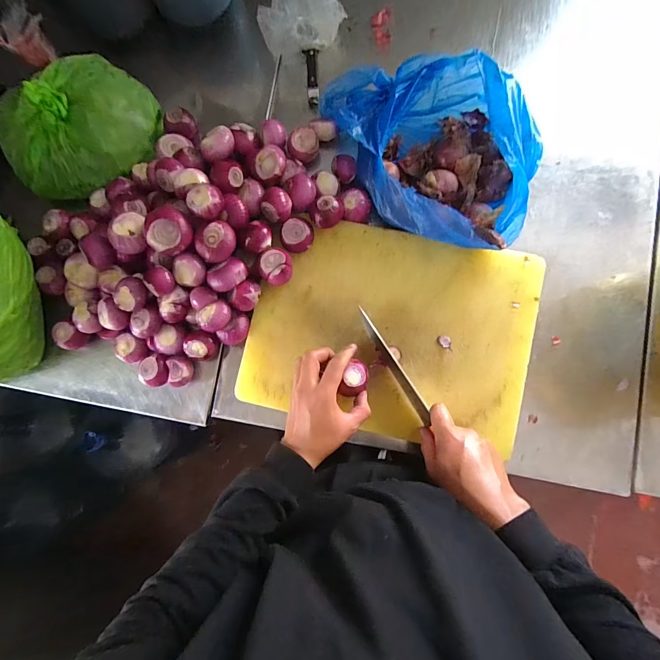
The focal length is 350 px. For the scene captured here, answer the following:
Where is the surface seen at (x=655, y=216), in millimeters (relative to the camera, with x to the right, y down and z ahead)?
(479, -166, 543)

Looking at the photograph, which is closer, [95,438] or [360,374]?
[360,374]

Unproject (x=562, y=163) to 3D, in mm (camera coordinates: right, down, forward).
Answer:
(352, -252, 557)

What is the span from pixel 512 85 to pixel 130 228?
1.778 ft

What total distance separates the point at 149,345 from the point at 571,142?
0.862 metres

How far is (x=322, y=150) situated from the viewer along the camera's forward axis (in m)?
0.598

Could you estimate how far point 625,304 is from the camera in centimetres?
52.6

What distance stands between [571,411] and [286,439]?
0.415 metres

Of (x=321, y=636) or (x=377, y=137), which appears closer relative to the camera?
(x=321, y=636)

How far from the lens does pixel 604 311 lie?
529 mm

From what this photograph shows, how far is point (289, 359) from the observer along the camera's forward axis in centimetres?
51.6

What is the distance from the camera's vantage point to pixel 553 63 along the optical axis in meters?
0.760

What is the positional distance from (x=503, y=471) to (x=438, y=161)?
0.437 metres

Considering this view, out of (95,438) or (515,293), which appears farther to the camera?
(95,438)

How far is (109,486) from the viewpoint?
107.3cm

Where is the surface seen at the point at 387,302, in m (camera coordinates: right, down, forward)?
(0.084, -0.040, 0.530)

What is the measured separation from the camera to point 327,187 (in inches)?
20.99

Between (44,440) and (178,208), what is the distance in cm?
84.2

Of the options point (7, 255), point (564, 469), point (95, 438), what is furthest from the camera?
point (95, 438)

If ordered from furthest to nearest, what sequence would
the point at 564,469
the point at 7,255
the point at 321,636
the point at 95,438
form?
the point at 95,438, the point at 564,469, the point at 7,255, the point at 321,636

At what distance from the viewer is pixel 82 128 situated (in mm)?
505

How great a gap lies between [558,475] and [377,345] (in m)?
0.311

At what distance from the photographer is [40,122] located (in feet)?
1.649
